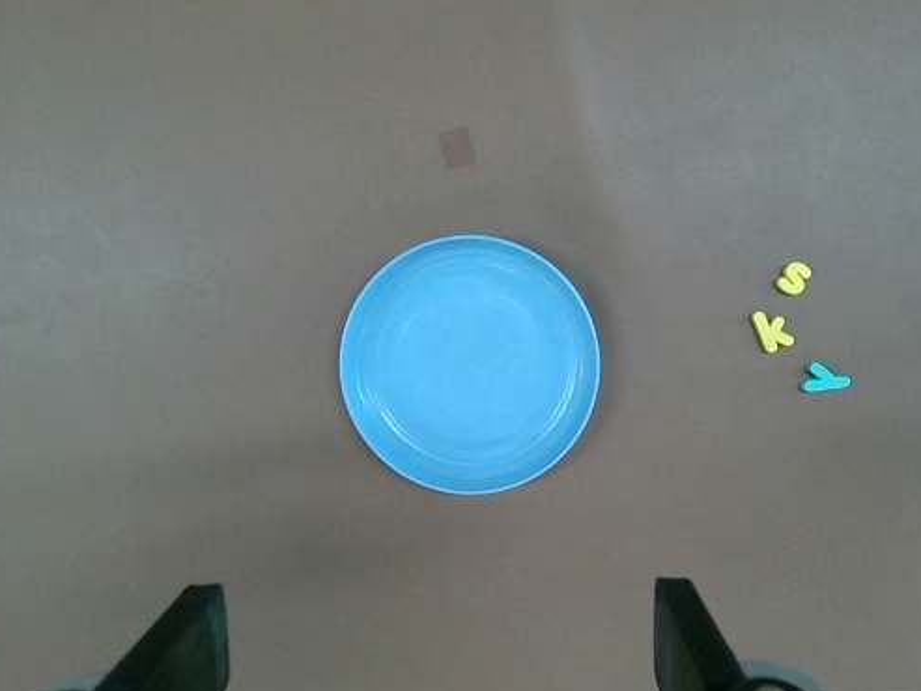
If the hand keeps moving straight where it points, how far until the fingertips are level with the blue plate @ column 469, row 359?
0.402 meters
